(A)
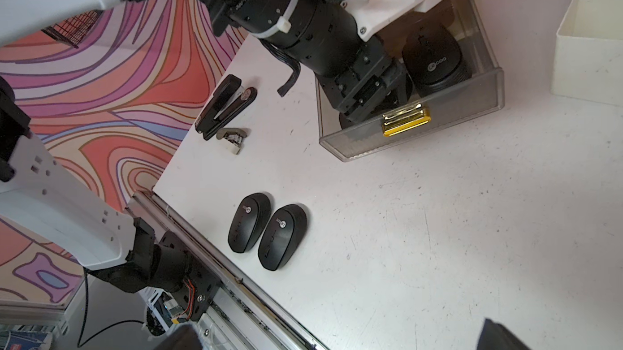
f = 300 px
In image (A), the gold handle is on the right.
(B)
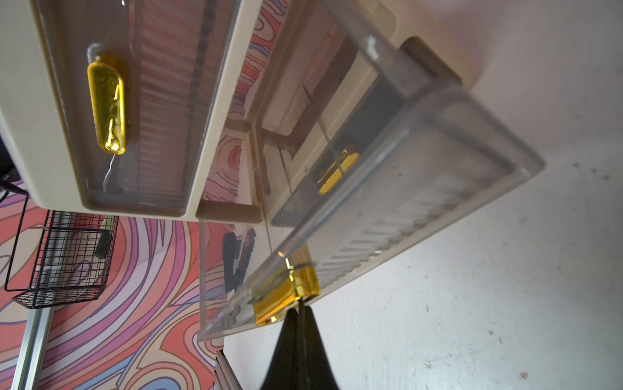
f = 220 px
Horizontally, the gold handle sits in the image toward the left.
